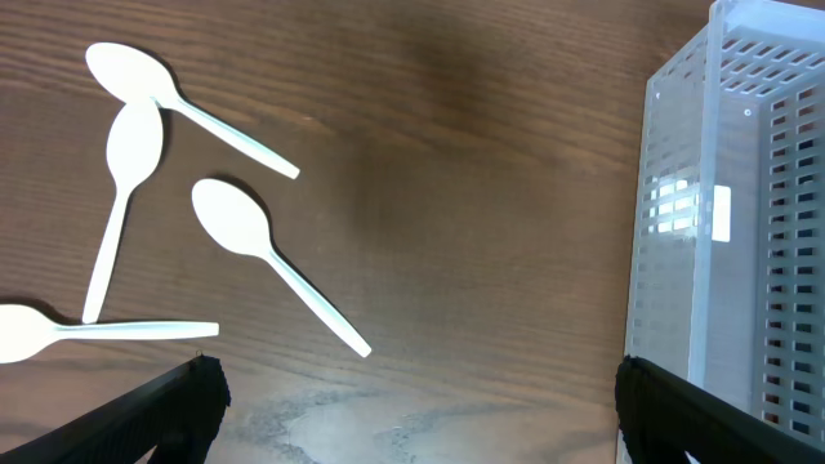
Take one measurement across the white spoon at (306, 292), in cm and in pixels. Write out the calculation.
True span ≈ 17.4 cm
Edges: (197, 183), (368, 354)
Span in the image = sqrt((368 - 197)^2 + (354 - 183)^2) = 242 px
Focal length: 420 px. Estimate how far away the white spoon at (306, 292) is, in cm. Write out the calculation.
Distance from the camera = focal length * true span / span in the image = 420 * 17.4 / 242 = 30.2 cm
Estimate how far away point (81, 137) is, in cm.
30.0
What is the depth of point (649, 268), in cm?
29.7
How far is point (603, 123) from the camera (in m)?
0.338
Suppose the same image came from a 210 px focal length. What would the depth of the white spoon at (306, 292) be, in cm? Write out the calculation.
Distance from the camera = focal length * true span / span in the image = 210 * 17.4 / 242 = 15.1 cm
